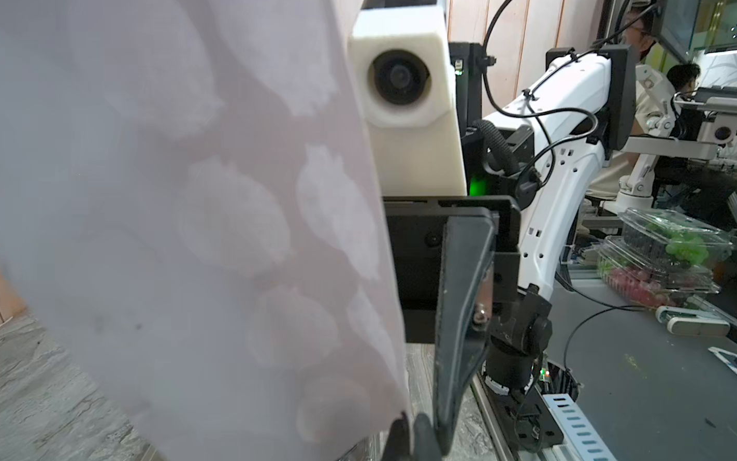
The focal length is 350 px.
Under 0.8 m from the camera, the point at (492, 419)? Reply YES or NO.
YES.
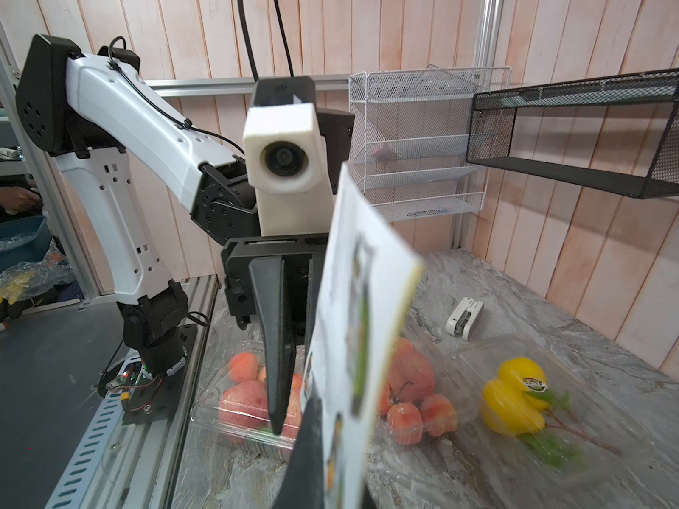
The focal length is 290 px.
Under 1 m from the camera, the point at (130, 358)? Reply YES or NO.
YES.
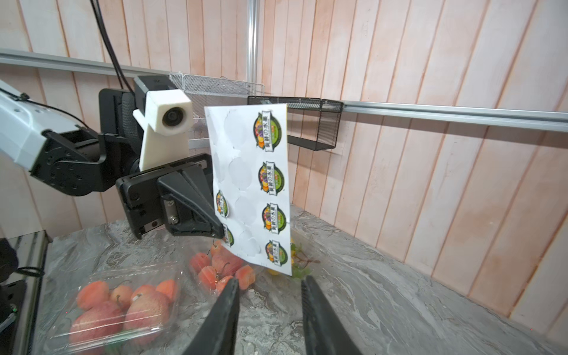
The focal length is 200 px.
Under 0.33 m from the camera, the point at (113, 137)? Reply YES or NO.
YES.
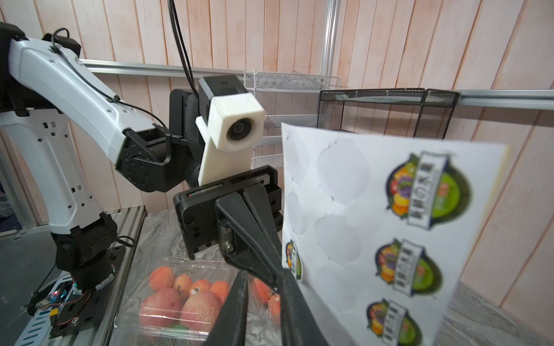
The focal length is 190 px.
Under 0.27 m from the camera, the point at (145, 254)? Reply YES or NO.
NO.
